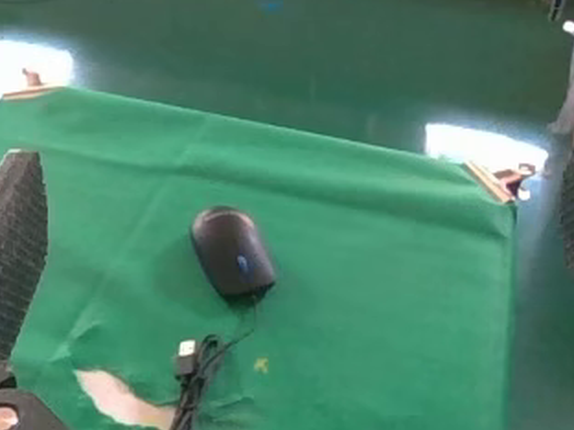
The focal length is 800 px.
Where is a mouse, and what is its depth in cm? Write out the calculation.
Pixel: (223, 232)
Edges: (213, 208), (251, 296)
Apparent size = √((251 - 213)² + (296 - 208)²) = 96 px
True size ≈ 8.9 cm
Distance = focal length · true size / apparent size = 800 · 8.9 / 96 = 74.2 cm
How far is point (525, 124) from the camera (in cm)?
259.4
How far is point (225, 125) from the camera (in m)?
0.916
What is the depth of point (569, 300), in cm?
177.4
